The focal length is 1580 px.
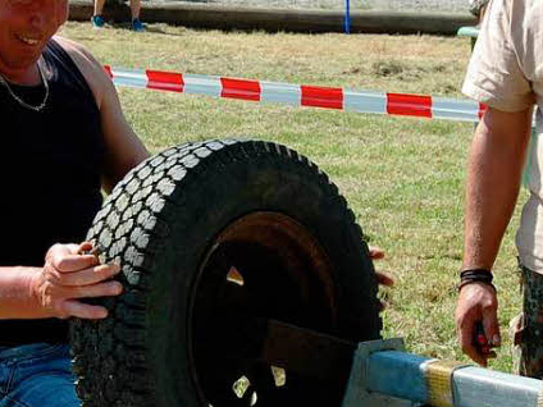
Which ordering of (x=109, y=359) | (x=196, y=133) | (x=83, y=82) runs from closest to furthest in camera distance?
(x=109, y=359), (x=83, y=82), (x=196, y=133)

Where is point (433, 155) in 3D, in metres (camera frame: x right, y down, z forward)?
(1.13, -0.33, 10.98)

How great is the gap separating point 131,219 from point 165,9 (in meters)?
15.9

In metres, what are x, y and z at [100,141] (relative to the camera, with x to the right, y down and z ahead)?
(-0.34, -0.12, 3.17)

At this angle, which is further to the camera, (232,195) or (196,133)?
(196,133)

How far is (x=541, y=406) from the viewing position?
252 cm

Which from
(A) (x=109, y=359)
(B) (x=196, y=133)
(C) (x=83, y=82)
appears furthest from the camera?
(B) (x=196, y=133)

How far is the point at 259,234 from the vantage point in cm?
284

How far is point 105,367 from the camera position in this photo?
2.51m

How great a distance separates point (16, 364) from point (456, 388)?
832 millimetres

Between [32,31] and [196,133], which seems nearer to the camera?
[32,31]

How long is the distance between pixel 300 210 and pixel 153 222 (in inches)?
16.4

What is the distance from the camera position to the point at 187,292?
2581mm

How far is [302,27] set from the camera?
716 inches

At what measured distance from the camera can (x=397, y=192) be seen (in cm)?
957

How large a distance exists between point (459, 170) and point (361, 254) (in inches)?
296

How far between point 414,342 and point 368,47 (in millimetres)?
10563

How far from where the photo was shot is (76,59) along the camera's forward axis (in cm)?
324

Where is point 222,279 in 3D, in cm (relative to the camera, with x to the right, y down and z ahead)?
(-9, 14, 288)

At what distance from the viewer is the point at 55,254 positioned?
2493 mm

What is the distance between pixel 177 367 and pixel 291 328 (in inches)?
13.2

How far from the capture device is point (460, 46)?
17.3 m
